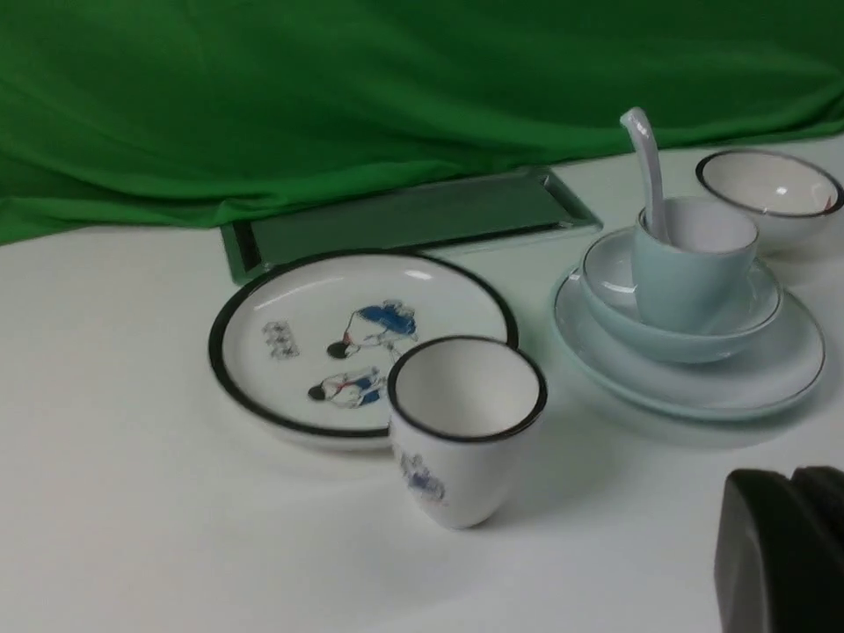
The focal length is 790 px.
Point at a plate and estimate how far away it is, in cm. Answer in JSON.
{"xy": [316, 328], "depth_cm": 52.3}
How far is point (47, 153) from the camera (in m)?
0.59
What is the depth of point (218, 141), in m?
0.63
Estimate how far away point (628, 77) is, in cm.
74.2
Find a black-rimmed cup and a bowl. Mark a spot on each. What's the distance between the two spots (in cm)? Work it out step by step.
Black-rimmed cup: at (468, 392), depth ≈ 41.4 cm
Bowl: at (765, 181), depth ≈ 66.3 cm
Difference in the image plane ≈ 28.9 cm
Depth difference = 66.3 − 41.4 = 24.9 cm
Distance = √(difference in the image plane² + depth difference²) = √(28.9² + 24.9²) = 38.1 cm
